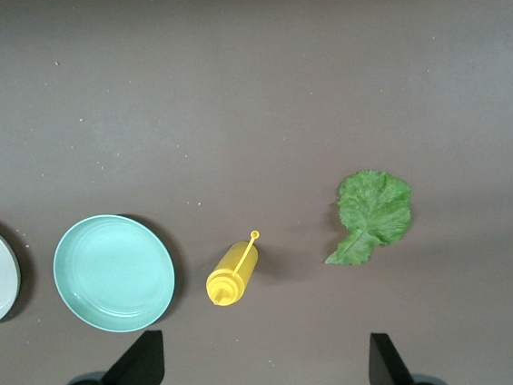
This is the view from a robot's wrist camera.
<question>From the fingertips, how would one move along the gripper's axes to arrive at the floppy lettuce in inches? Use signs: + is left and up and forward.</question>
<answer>-5.5, 1.5, 15.1</answer>
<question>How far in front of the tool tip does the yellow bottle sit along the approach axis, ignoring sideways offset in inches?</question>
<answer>10.0</answer>
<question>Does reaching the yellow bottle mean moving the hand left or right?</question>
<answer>left</answer>
